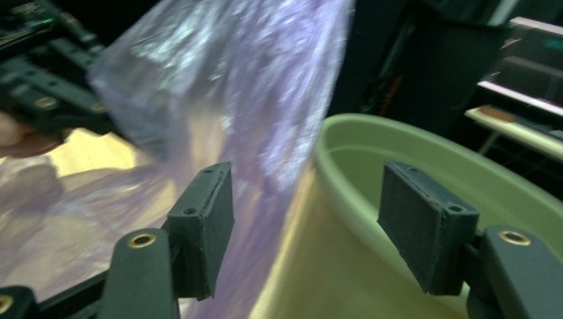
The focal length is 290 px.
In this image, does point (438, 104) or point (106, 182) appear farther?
point (438, 104)

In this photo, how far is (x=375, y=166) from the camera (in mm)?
305

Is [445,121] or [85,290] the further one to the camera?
[445,121]

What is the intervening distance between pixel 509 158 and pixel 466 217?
2.022 meters

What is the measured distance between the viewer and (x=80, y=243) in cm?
29.9

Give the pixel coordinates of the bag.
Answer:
[226, 85]

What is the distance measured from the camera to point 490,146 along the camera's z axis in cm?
162.0

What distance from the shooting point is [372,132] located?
288 mm

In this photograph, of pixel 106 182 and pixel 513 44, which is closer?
pixel 106 182

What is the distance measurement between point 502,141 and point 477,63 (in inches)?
19.78

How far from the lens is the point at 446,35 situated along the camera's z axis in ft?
5.246

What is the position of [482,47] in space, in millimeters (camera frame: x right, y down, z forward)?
(992, -552, 1409)

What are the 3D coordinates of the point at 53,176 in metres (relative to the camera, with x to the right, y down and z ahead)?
(-0.283, 0.021, 0.357)

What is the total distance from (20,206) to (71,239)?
0.071 metres

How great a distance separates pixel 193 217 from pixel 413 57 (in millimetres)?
2057

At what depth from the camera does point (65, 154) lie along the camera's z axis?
1.319ft

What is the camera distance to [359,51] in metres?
1.469

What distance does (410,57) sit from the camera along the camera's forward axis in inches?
71.99
